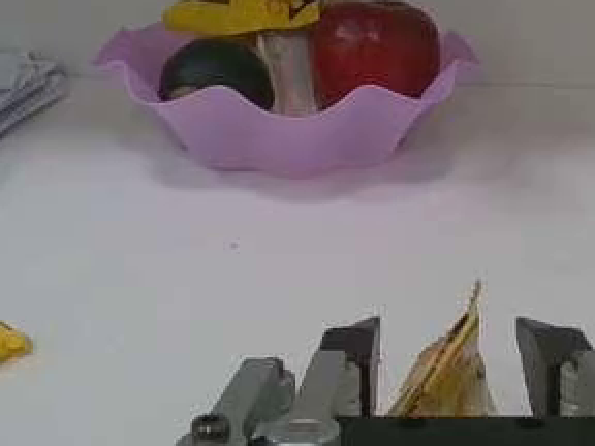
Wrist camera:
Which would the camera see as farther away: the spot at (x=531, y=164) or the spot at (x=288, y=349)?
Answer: the spot at (x=531, y=164)
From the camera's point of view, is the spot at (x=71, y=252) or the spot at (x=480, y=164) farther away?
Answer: the spot at (x=480, y=164)
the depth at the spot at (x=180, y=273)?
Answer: 35.8 centimetres
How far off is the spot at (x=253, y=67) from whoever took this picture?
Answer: 45.8 centimetres
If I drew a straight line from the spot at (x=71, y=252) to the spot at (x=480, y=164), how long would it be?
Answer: 22.2 centimetres
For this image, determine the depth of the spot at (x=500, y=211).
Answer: 40.3 centimetres
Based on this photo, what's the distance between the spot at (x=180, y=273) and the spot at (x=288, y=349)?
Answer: 7.3 centimetres
